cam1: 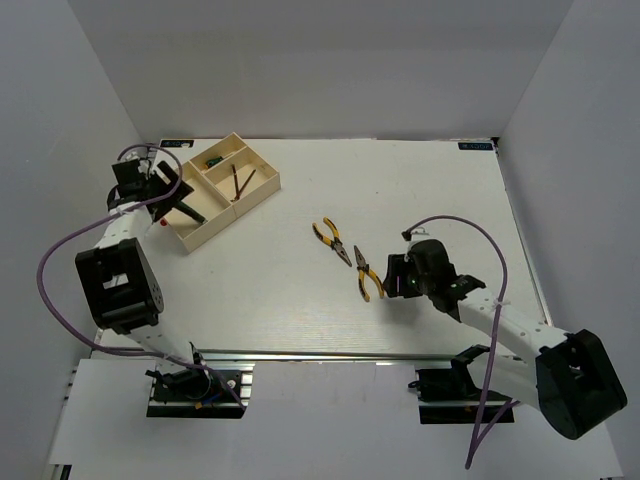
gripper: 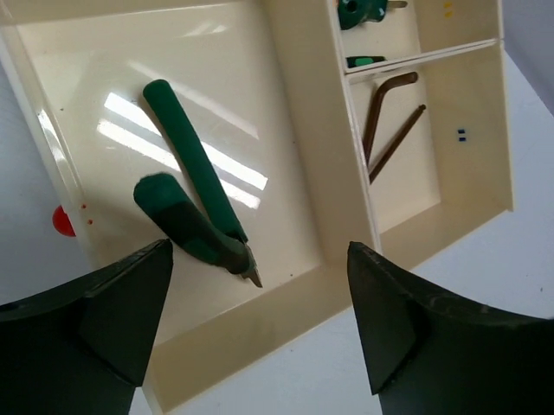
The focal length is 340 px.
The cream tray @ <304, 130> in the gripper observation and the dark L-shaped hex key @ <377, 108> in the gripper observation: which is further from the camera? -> dark L-shaped hex key
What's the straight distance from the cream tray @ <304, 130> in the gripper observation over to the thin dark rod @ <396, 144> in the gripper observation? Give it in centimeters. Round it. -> 11
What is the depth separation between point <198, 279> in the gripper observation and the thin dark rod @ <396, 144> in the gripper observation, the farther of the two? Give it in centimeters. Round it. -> 7
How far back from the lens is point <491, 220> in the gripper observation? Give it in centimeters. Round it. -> 30
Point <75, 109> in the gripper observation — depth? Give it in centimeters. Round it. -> 20
